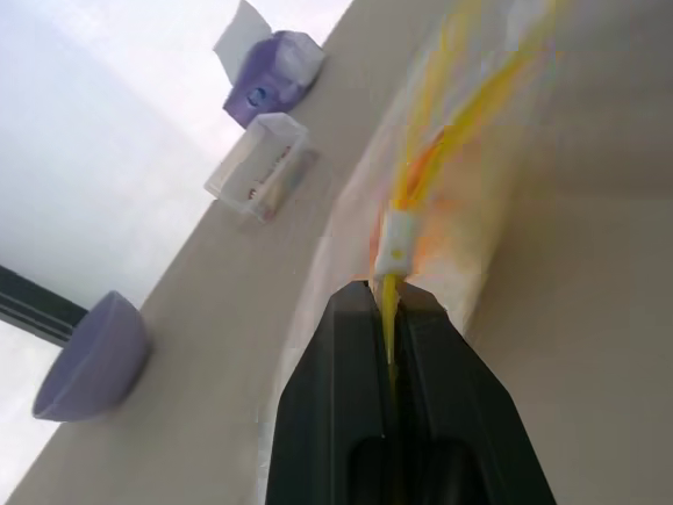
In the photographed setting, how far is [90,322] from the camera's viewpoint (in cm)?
53.8

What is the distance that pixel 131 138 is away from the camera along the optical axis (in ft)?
2.473

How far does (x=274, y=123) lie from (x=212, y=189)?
0.337 feet

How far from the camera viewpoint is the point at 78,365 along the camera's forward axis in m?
0.524

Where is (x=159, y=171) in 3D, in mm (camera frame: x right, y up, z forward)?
(-302, 139, 784)

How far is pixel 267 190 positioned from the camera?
17.45 inches

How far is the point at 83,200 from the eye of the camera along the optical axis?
2.453 feet

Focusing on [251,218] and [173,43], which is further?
[173,43]

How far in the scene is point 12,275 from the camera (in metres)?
0.722

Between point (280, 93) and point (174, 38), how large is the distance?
0.888ft

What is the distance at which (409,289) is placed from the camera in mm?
83

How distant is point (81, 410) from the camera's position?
45.0 cm

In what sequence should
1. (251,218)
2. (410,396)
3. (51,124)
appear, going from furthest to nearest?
(51,124)
(251,218)
(410,396)

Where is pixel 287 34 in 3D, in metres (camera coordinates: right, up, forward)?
(-0.063, 0.283, 0.595)

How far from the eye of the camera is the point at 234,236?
50.2 centimetres

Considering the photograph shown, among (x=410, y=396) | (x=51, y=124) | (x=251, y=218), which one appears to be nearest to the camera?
(x=410, y=396)

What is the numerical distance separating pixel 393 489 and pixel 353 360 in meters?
0.019

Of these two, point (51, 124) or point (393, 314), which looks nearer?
point (393, 314)

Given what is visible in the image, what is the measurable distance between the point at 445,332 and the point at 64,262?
0.830m

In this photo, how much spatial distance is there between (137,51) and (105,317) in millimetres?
443

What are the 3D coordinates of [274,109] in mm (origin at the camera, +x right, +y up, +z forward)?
(-81, 190, 611)

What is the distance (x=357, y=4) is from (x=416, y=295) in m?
0.707
